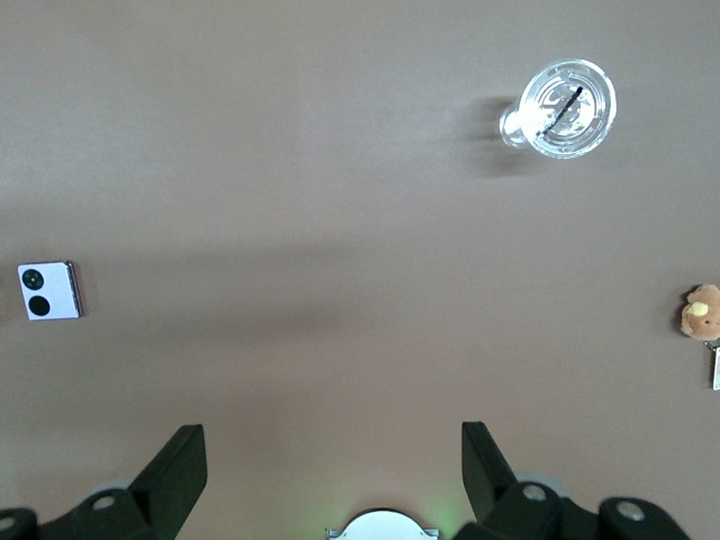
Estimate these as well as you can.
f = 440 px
How far back from the lens is point [511, 363]?
64.8cm.

How far back from the lens is point [567, 137]?
44.6cm.

How far back from the lens is point [107, 325]?
65.5cm.

How far back from the lens is point [110, 426]?
69.3cm.

How far back from the lens is point [419, 422]?
67.4cm.

How far back from the lens is point [425, 360]?
65.1cm.

What depth would a depth sensor at the camera report for point [316, 501]?
71.1cm.

